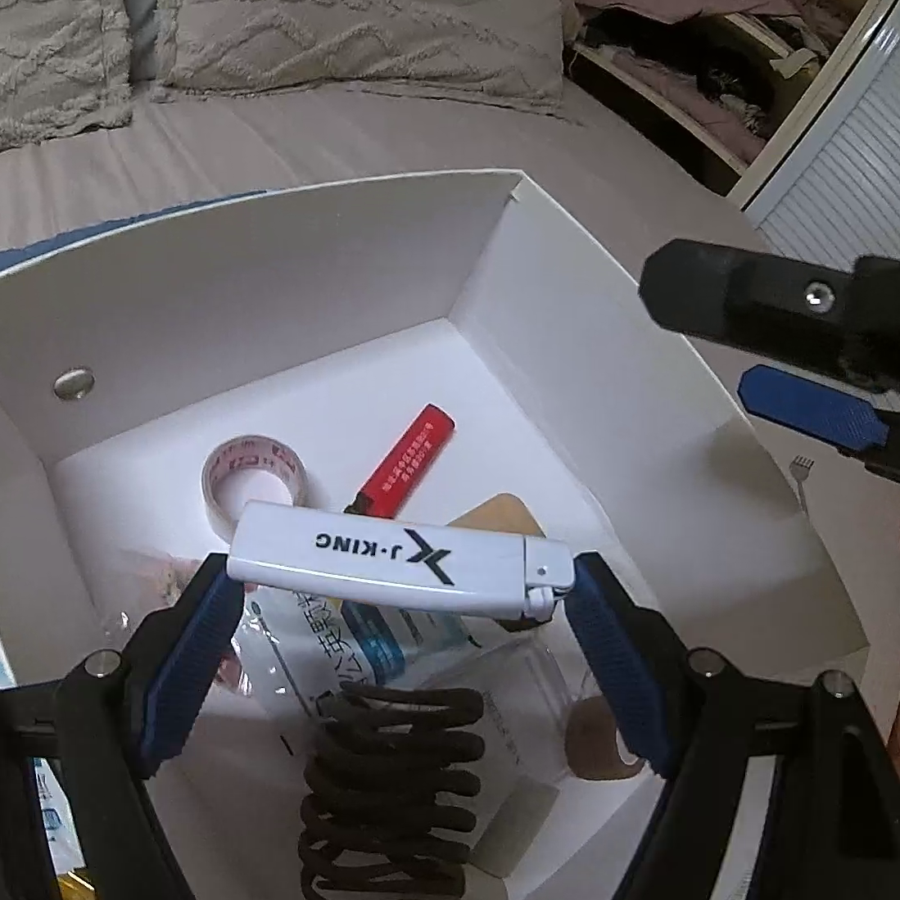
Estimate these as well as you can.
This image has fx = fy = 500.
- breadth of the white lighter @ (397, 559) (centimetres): 2
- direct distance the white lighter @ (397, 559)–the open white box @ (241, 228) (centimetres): 13
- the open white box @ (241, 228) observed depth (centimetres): 17
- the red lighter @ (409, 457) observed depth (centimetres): 24
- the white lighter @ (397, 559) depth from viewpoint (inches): 4
